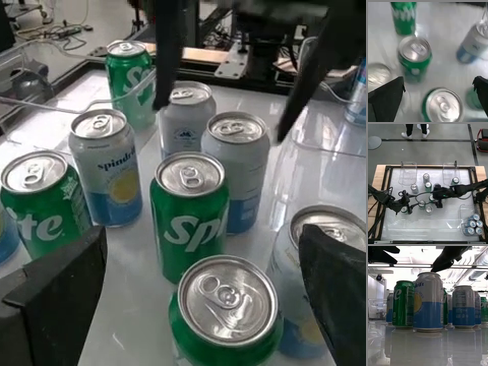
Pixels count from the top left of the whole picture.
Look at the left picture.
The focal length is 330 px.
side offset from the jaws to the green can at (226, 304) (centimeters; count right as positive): 1.8
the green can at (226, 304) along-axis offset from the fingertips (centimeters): 5.1
